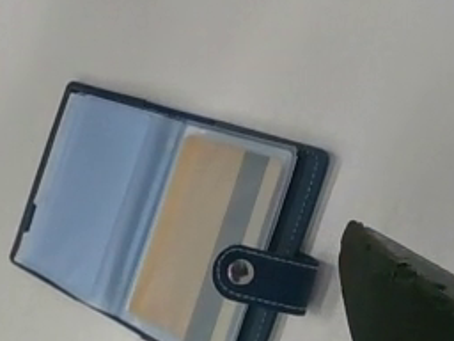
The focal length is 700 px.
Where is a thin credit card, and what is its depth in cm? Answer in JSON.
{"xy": [227, 185], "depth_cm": 30.2}
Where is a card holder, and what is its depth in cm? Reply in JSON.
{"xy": [169, 217], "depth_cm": 31.7}
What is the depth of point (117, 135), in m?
0.346
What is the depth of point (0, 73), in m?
0.423
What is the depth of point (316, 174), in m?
0.282
